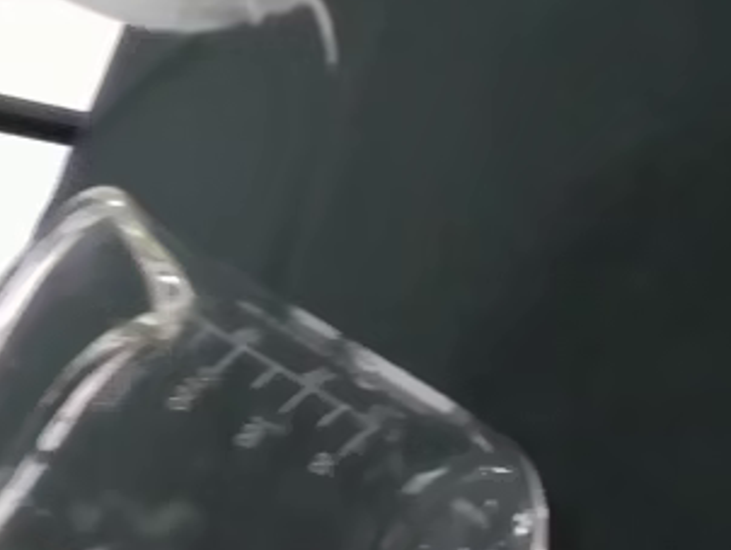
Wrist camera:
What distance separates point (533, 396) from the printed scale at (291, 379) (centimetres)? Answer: 6.6 centimetres.
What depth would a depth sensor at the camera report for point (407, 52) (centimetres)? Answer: 43.4 centimetres.
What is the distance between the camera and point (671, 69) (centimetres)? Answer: 31.6 centimetres.
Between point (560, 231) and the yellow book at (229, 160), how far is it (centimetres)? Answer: No yellow book in view.
